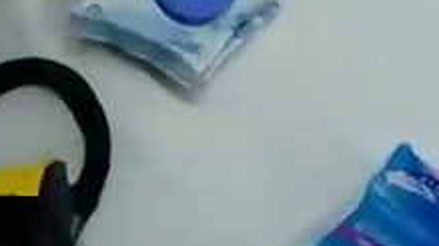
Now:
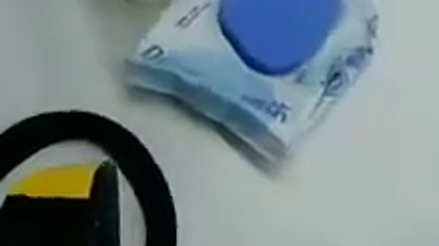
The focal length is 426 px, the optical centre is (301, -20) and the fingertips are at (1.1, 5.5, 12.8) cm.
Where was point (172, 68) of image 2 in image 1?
[108, 19]
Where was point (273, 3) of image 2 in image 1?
out of view
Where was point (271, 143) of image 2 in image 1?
[187, 73]
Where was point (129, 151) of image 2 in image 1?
[73, 90]
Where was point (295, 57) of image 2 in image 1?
[211, 10]
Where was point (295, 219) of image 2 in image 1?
[210, 135]
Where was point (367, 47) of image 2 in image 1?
[273, 1]
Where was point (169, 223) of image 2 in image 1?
[104, 139]
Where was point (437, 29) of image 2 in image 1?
out of view
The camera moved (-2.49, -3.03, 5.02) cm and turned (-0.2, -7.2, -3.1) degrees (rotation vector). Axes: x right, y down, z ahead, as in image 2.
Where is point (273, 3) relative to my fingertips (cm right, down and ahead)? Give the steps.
Same point in image 1: out of view, so can't triangulate
Depth ~ 29.2 cm
Right of the camera = (x - centre x) * depth / focal length = (273 - 301) * 29.2 / 426 = -1.9 cm
Down from the camera = (y - centre y) * depth / focal length = (3 - (-20)) * 29.2 / 426 = 1.6 cm
From the fingertips = (right, down, depth) - fingertips = (-1.9, 1.6, 29.2) - (1.1, 5.5, 12.8) = (-3.0, -3.9, 16.4) cm
Between the fingers? no
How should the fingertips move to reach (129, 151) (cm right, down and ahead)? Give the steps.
Same point in image 1: (73, 90)
Lens distortion: too large to triangulate
Depth ~ 19.1 cm
Right of the camera ~ -8.7 cm
Down from the camera ~ 8.7 cm
From the fingertips = (right, down, depth) - fingertips = (-8.7, 8.7, 19.1) - (1.1, 5.5, 12.8) = (-9.8, 3.2, 6.3) cm
Between the fingers? no
